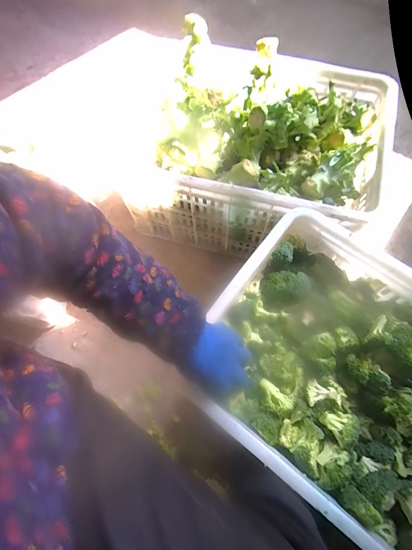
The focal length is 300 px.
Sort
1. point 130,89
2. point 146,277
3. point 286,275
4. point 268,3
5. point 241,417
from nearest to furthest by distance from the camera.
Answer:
point 146,277, point 241,417, point 286,275, point 268,3, point 130,89

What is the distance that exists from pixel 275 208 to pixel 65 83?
1.02 metres

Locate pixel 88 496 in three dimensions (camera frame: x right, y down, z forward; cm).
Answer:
(-10.2, 19.3, 26.0)

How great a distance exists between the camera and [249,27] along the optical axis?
1.08 metres

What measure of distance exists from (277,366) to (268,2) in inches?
50.11

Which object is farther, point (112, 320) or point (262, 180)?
point (262, 180)

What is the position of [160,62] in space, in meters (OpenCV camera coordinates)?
(-0.174, -0.816, 1.146)

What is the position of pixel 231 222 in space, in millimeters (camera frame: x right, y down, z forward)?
(54, -112, 641)

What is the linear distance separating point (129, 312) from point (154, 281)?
1.53 inches

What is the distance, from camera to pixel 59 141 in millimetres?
1344

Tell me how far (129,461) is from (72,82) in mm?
1279

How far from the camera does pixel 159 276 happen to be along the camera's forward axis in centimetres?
30.9

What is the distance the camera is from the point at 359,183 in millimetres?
629

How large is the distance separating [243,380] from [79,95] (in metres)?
1.25

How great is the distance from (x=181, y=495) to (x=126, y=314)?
0.566ft

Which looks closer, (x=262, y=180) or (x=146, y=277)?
(x=146, y=277)

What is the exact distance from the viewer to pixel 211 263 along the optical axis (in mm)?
790

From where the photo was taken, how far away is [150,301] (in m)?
0.29

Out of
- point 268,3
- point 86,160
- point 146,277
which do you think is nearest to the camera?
point 146,277

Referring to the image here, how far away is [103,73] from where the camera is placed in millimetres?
1122

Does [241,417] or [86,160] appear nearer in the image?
[241,417]

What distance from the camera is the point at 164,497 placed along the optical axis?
0.27m

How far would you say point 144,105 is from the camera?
1296 millimetres
